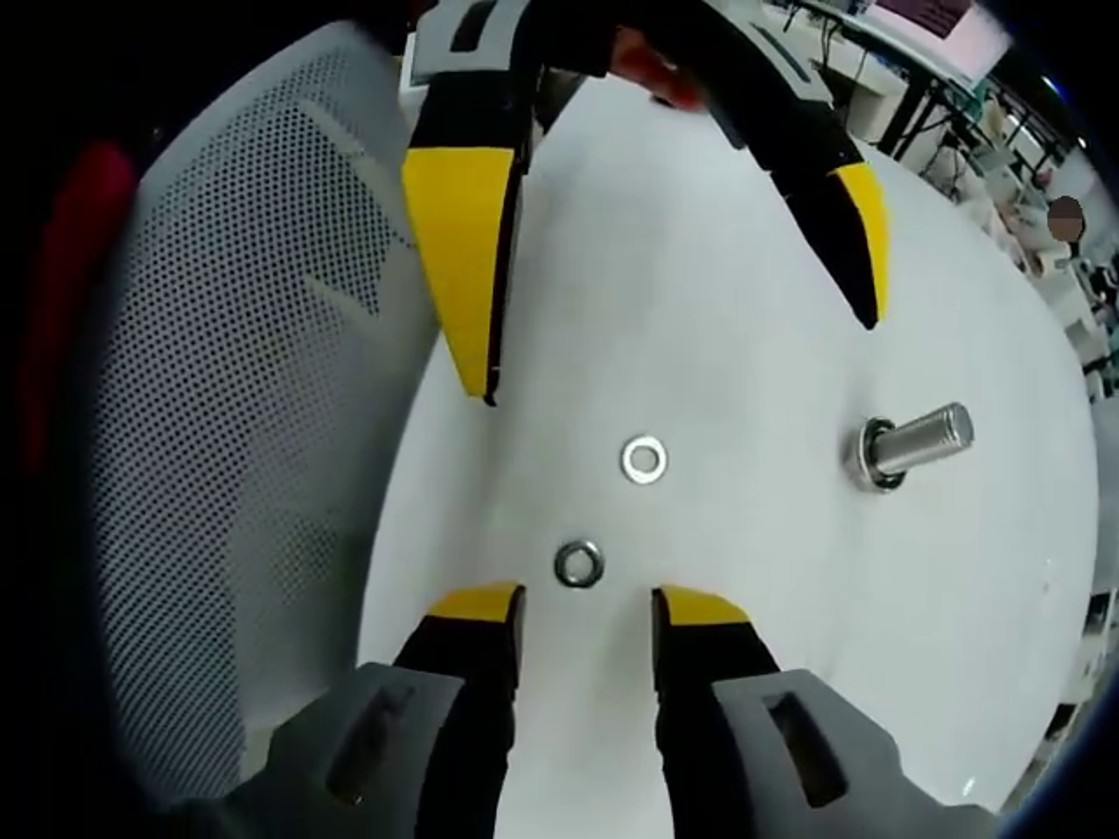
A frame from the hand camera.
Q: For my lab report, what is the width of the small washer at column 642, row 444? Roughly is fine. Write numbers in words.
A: two centimetres
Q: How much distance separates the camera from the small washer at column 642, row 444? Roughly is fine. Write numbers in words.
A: fifteen centimetres
